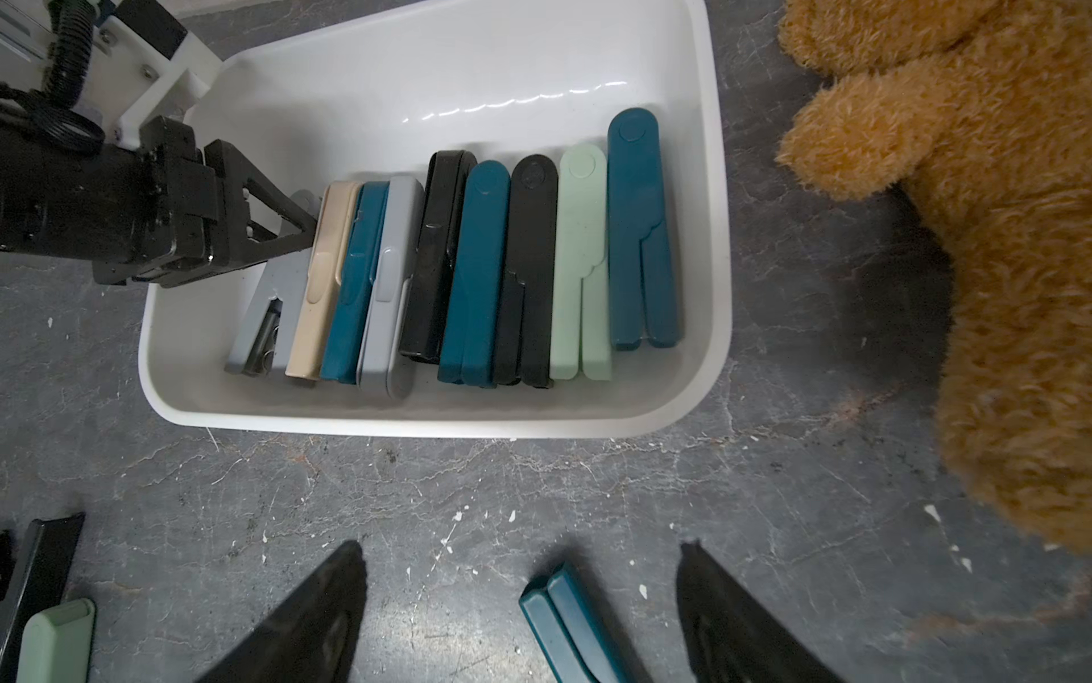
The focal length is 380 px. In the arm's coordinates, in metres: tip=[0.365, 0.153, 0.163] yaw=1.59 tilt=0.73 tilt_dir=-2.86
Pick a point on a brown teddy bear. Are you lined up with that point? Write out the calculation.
Brown teddy bear: pixel (953, 110)
Going straight down, the gripper lands at: (582, 489)
Gap right in the picture ≈ 0.179 m
Gap up in the picture ≈ 0.166 m
Picture right, in the arm's axes = (cos(yaw), sin(yaw)) = (cos(1.59), sin(1.59)) = (-0.019, 1.000)
Picture up, in the arm's axes = (-sin(yaw), cos(yaw)) = (-1.000, -0.019)
Move = gap right × picture right + gap up × picture up = 0.179 × (-0.019, 1.000) + 0.166 × (-1.000, -0.019) = (-0.169, 0.176) m
Target = tip + move = (0.365, 0.153) + (-0.169, 0.176) = (0.196, 0.329) m
Length of the move = √((-0.169)² + 0.176²) = 0.244 m
Lined up (within 0.02 m)? 0.244 ≥ 0.02, so no
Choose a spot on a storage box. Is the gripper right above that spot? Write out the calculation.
Storage box: pixel (506, 79)
Going straight down, the gripper lands at: (582, 489)
Gap right in the picture ≈ -0.043 m
Gap up in the picture ≈ 0.260 m
Picture right, in the arm's axes = (cos(yaw), sin(yaw)) = (cos(1.59), sin(1.59)) = (-0.019, 1.000)
Picture up, in the arm's axes = (-sin(yaw), cos(yaw)) = (-1.000, -0.019)
Move = gap right × picture right + gap up × picture up = -0.043 × (-0.019, 1.000) + 0.260 × (-1.000, -0.019) = (-0.259, -0.048) m
Target = tip + move = (0.365, 0.153) + (-0.259, -0.048) = (0.106, 0.105) m
Length of the move = √((-0.259)² + (-0.048)²) = 0.263 m
Lined up (within 0.02 m)? 0.263 ≥ 0.02, so no
